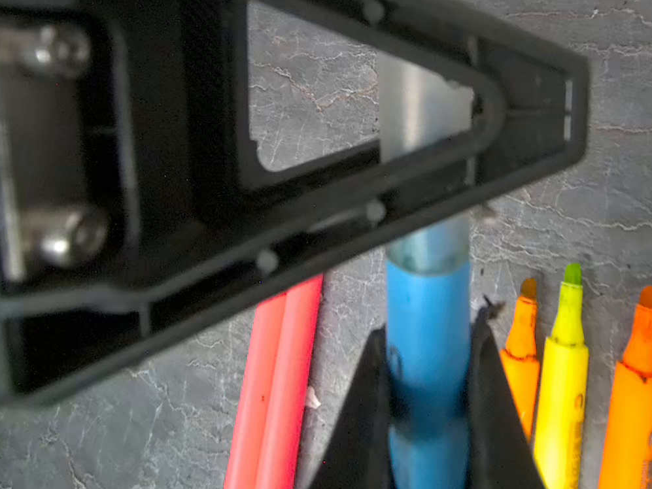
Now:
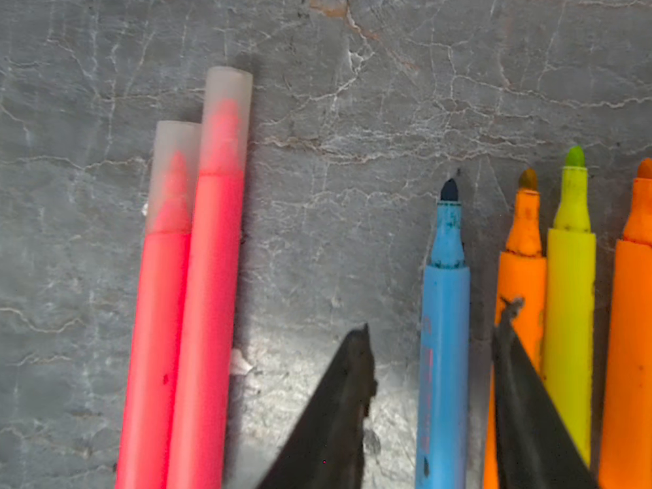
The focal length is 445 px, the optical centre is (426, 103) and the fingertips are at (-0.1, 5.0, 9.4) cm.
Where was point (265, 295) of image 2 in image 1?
[333, 349]
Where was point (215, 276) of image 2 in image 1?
[298, 330]
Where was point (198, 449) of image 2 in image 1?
[276, 459]
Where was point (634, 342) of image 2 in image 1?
[619, 468]
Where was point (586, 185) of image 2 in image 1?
[582, 302]
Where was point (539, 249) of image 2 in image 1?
[531, 353]
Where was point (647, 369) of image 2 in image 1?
out of view
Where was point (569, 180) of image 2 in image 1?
[563, 296]
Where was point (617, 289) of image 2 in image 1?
[611, 411]
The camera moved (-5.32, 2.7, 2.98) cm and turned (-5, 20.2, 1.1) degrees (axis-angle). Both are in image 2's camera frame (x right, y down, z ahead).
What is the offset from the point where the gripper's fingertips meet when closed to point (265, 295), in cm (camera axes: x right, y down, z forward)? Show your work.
In image 1: (333, 349)
Lens distortion: small
Corrected for the turn = (333, 349) rotated by (5, -20.2, -1.1) degrees = (163, 335)
Disparity in x = 163 − 265 = -102 px
Pixels from centre = 163 − 426 = -263 px
Depth = (focal length × move right − pixels from centre × move ahead) / disparity = (445 × (-5.32) − (-263) × 2.98) / (-102) = (-2367.4 − (-783.74)) / (-102) = -1583.66 / (-102) = 15.5 cm
Right of the camera ≈ -5.7 cm
Down from the camera ≈ 6.3 cm
From the fingertips = (right, down, depth) − fingertips = (-5.7, 6.3, 15.5) − (-0.1, 5.0, 9.4) = (-5.6, 1.3, 6.1) cm
Between the fingers? no
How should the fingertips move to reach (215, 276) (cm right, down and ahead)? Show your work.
In image 1: (298, 330)
Lens distortion: small
Corrected for the turn = (298, 330) rotated by (5, -20.2, -1.1) degrees = (116, 323)
Disparity in x = 116 − 215 = -99 px
Pixels from centre = 116 − 426 = -310 px
Depth = (focal length × move right − pixels from centre × move ahead) / disparity = (445 × (-5.32) − (-310) × 2.98) / (-99) = (-2367.4 − (-923.8)) / (-99) = -1443.6 / (-99) = 14.6 cm
Right of the camera ≈ -7.0 cm
Down from the camera ≈ 5.4 cm
From the fingertips = (right, down, depth) − fingertips = (-7.0, 5.4, 14.6) − (-0.1, 5.0, 9.4) = (-6.9, 0.4, 5.2) cm
Between the fingers? no
